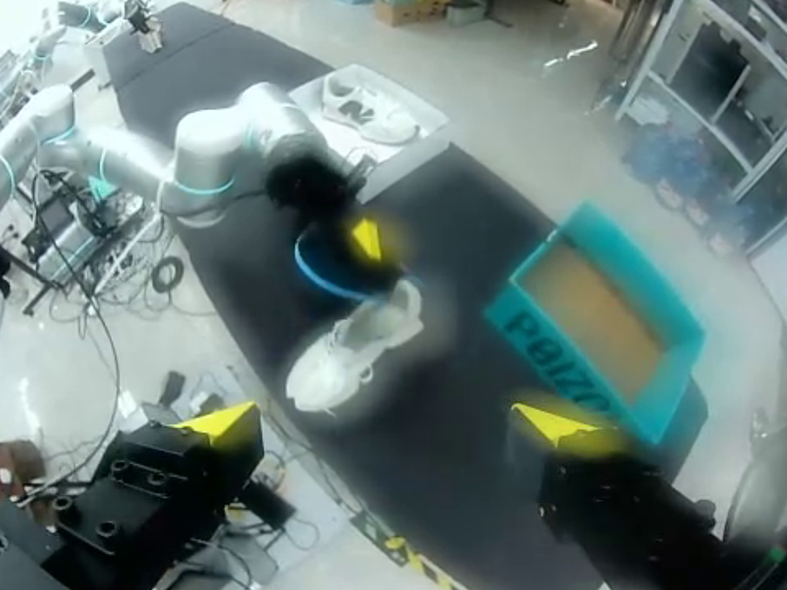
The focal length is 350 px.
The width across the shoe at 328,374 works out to 8.7 cm.
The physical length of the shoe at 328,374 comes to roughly 28.0 cm.
